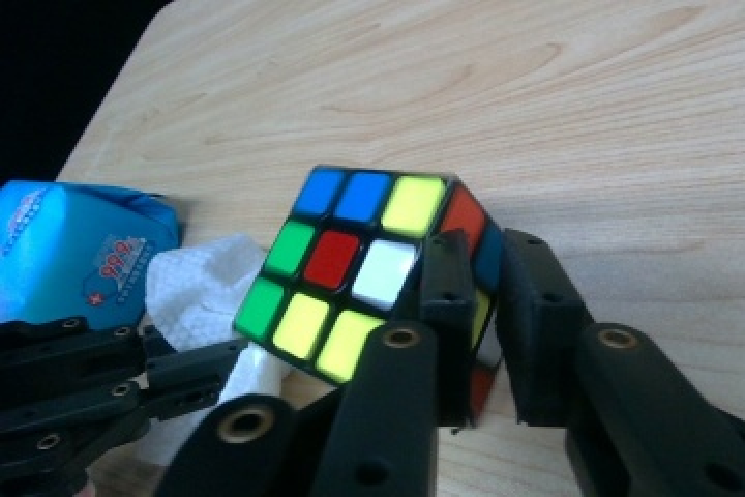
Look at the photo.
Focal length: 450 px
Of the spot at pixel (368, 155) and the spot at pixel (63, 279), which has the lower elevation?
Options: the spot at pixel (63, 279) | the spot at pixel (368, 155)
the spot at pixel (368, 155)
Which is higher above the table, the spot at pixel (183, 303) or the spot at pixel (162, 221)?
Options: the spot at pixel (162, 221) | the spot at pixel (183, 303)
the spot at pixel (183, 303)
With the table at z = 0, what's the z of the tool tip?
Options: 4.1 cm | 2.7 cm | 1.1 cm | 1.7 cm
4.1 cm
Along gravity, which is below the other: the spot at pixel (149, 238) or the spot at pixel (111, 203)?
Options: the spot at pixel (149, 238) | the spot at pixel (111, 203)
the spot at pixel (149, 238)
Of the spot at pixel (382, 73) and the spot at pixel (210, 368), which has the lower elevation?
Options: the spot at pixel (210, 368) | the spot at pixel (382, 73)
the spot at pixel (382, 73)
